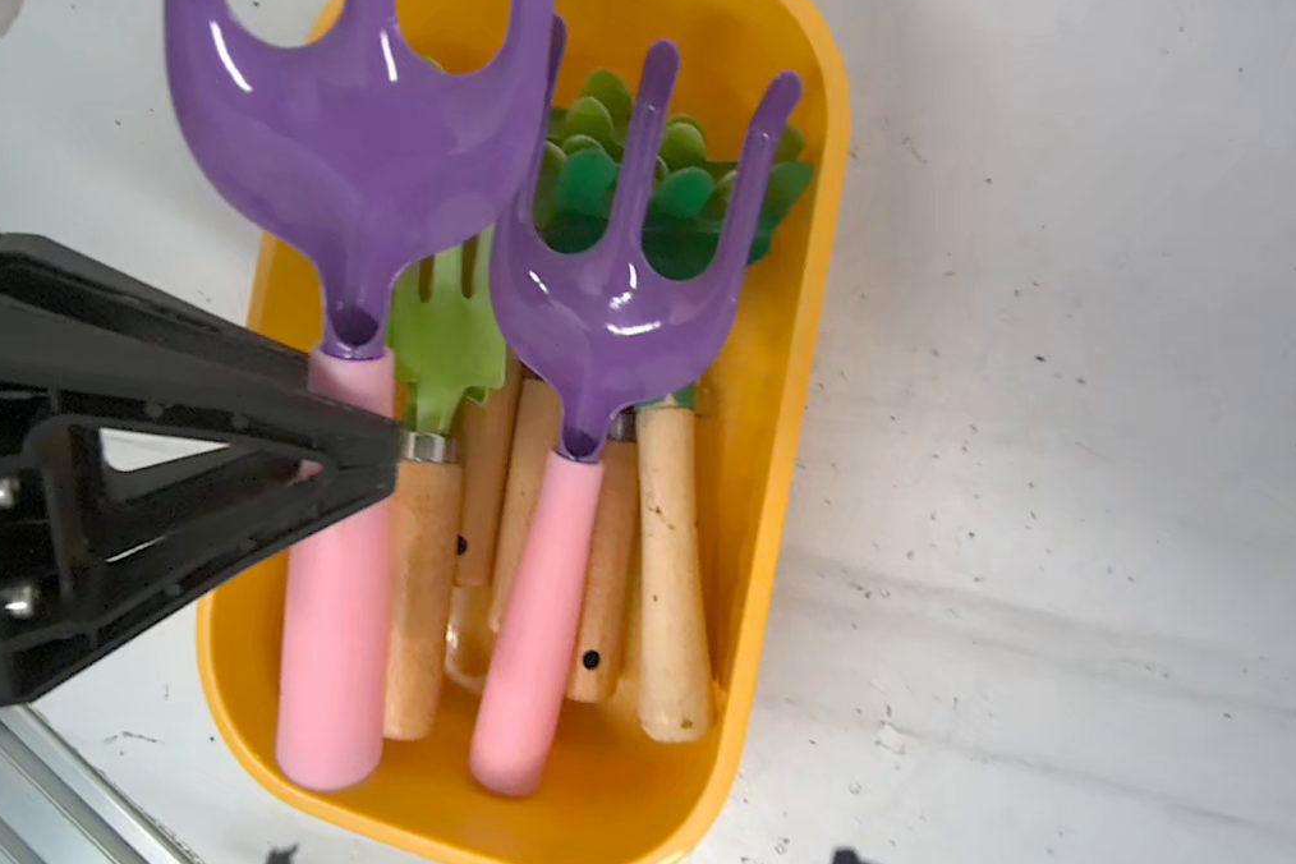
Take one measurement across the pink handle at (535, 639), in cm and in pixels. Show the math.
True span ≈ 9.6 cm
Endpoints: (500, 794), (577, 462)
Span in pixels = sqrt((577 - 500)^2 + (794 - 462)^2) = 341 px
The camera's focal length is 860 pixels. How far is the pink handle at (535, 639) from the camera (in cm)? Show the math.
Depth = focal length * true span / span in pixels = 860 * 9.6 / 341 = 24.2 cm
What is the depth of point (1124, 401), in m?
0.260
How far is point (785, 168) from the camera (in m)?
0.245
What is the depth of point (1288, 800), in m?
0.245
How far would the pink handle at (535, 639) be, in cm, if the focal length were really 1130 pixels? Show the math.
Depth = focal length * true span / span in pixels = 1130 * 9.6 / 341 = 31.8 cm
